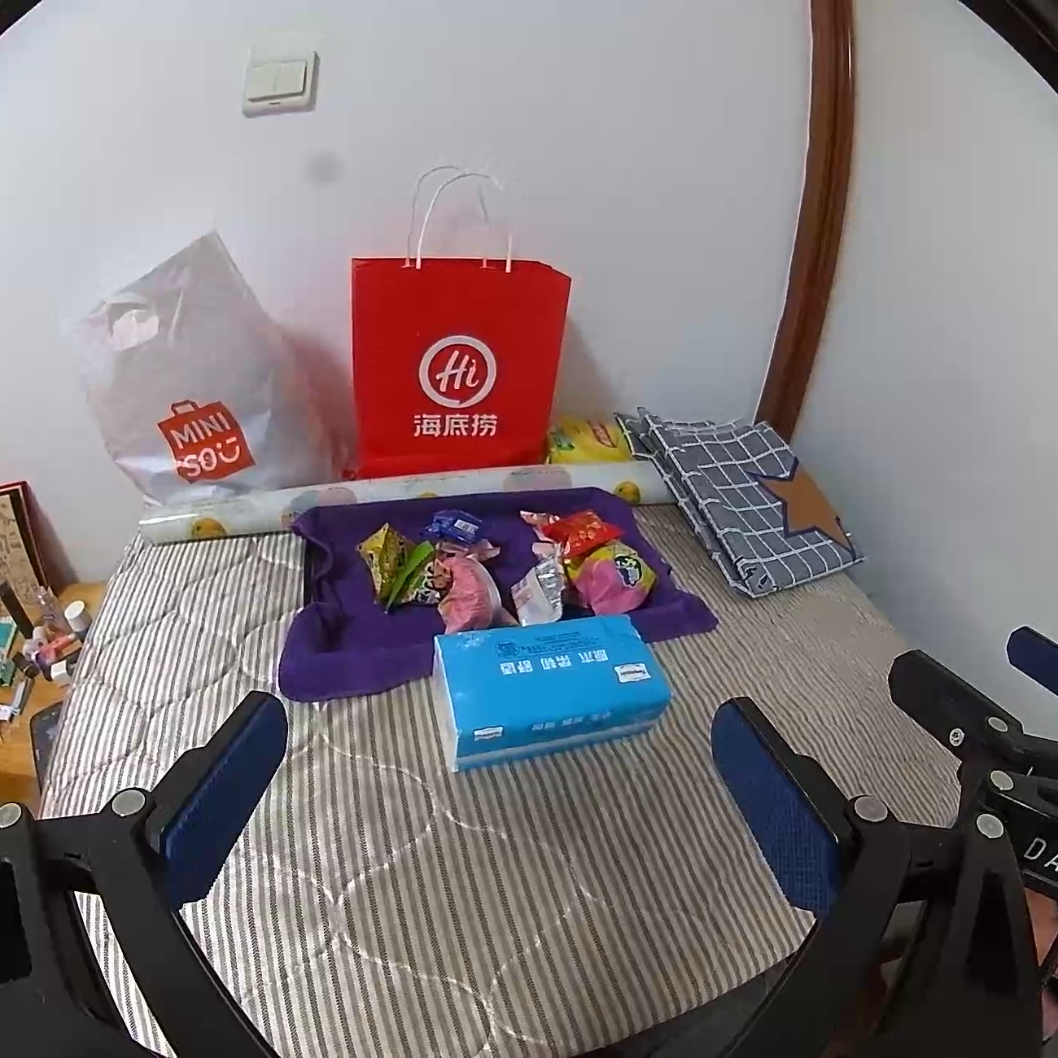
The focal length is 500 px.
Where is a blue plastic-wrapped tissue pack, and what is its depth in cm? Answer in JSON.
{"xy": [548, 688], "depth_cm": 32.3}
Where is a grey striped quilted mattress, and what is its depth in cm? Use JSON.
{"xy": [490, 895], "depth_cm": 25.8}
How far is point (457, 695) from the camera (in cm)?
31.5
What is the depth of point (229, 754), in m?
0.081
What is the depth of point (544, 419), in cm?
57.7
